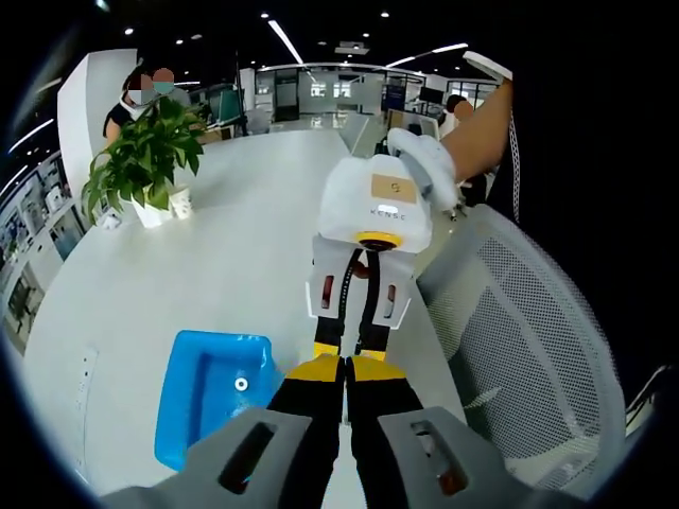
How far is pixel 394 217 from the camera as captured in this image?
0.112m

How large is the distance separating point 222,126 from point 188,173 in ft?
2.422

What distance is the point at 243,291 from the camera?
1.054 feet

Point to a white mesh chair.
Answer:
[530, 350]

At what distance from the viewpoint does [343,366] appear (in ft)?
0.364

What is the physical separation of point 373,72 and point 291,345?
20.799ft

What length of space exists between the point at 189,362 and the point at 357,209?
259mm

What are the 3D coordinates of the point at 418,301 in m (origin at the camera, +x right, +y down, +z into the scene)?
(0.113, 0.070, 0.317)

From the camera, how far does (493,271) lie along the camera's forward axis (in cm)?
25.1

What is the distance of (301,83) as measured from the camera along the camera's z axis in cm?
435.4

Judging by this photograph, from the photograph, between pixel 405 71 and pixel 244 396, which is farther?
pixel 405 71

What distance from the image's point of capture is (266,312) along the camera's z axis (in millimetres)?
295

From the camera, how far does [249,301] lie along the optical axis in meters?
0.307

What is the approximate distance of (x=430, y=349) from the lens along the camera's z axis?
0.842 ft

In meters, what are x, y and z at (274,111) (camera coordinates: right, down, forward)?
(-1.785, -3.691, 4.716)

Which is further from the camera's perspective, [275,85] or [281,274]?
[275,85]

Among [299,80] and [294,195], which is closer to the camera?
[294,195]

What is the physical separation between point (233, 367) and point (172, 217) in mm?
505
